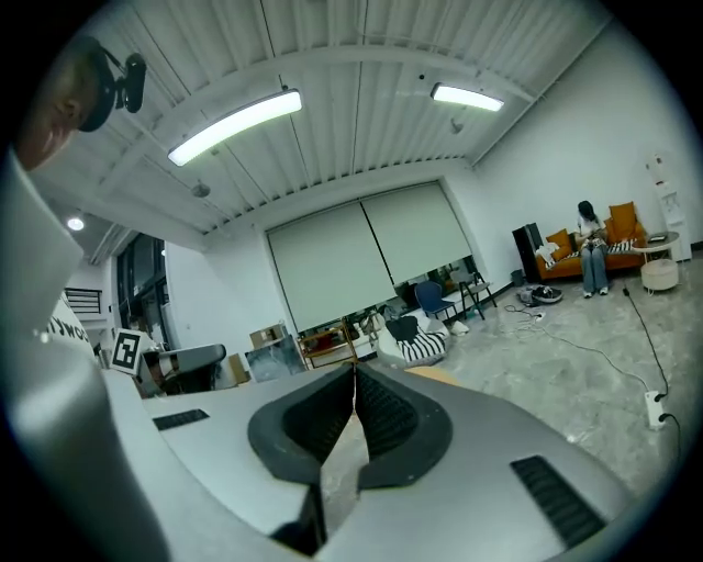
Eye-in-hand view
(1) How far back from the lens is the surface at column 476, row 209 (feet)? Just the number.
Solution: 8.8
(2) Straight-line distance, the surface at column 476, row 209 to the surface at column 460, row 192 (feet)? Just the number.
Solution: 1.5
(3) How far is the surface at column 225, row 322 away from the surface at column 224, row 329 (feet)? Just the number.
Solution: 0.4
(4) Tell me how far into the scene the surface at column 225, row 322 sits, measured from the camera. (Unit: feet) Just the number.
Solution: 7.6
